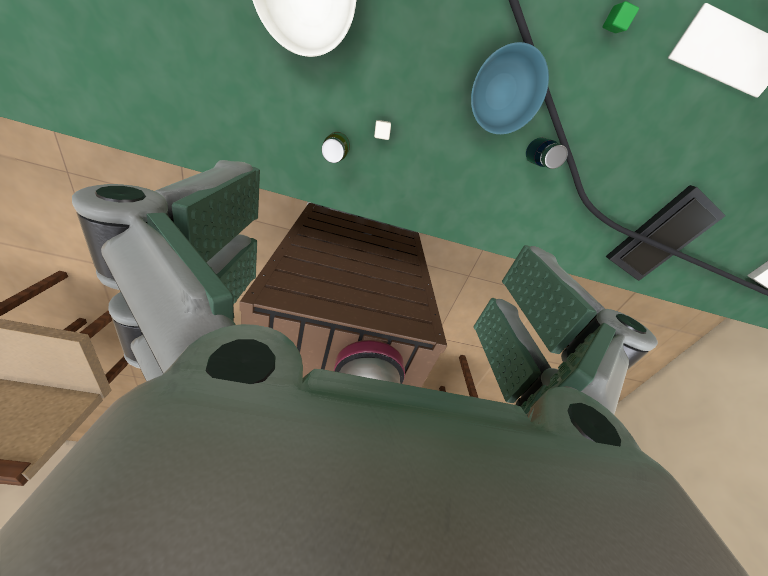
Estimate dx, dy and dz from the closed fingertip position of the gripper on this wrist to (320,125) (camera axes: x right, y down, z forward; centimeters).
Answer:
(-12.1, -29.6, 40.5)

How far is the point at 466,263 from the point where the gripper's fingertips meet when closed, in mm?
1498

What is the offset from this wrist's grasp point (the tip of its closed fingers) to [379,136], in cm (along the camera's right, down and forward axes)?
(-0.9, -26.7, 39.1)

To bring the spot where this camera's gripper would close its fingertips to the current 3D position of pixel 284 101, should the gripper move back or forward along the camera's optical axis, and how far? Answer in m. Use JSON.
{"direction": "forward", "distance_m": 0.384}

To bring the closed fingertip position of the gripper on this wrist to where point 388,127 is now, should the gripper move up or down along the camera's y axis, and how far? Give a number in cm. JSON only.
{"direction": "up", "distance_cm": 27.9}

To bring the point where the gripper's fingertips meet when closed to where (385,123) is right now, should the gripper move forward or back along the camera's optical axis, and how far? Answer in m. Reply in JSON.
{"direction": "forward", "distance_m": 0.380}

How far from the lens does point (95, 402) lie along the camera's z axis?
1462 mm

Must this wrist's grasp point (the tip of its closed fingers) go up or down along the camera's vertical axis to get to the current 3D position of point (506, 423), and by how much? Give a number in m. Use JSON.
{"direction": "down", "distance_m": 0.034}

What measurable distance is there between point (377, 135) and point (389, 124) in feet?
0.092

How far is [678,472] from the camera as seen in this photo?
5.989ft

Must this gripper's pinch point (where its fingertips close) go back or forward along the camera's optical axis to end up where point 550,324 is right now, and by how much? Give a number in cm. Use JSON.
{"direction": "back", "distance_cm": 2.9}

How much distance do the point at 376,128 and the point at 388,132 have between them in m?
0.023

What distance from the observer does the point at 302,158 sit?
22.31 inches

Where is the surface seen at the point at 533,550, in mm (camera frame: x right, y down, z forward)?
(15, 26, 28)

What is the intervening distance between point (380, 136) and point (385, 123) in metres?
0.023

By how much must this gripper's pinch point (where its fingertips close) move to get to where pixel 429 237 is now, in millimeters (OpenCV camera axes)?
(236, -250, 1335)

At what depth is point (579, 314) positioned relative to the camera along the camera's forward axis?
89 millimetres

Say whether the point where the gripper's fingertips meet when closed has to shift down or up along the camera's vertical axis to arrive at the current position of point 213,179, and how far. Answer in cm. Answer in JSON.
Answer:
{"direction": "up", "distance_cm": 2.0}

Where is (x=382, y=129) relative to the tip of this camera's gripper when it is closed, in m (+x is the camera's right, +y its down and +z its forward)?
(-0.003, -0.277, 0.385)

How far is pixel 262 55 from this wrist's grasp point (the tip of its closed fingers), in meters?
0.555
